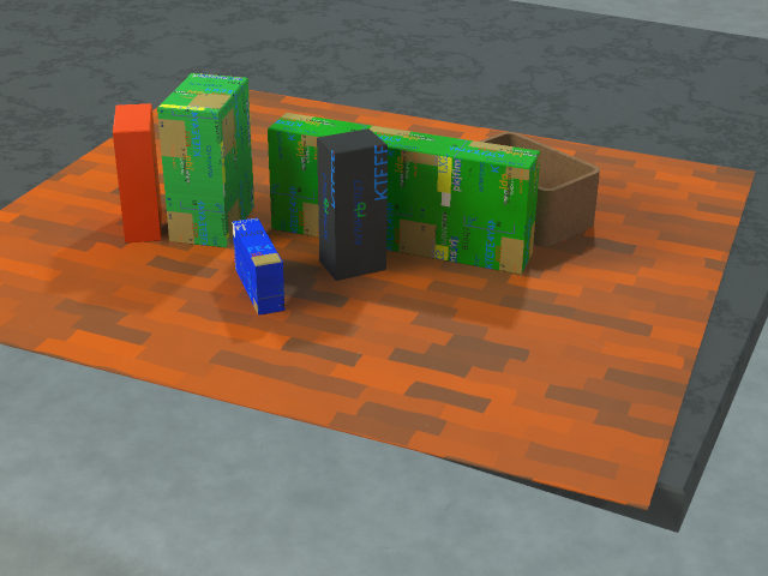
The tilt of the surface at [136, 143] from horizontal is 90°.
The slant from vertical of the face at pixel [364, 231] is 0°.
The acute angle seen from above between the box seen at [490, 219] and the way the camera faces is 70°.
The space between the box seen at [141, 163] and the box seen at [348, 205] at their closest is 11.6 cm.
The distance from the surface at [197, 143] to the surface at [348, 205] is 11.3 cm.
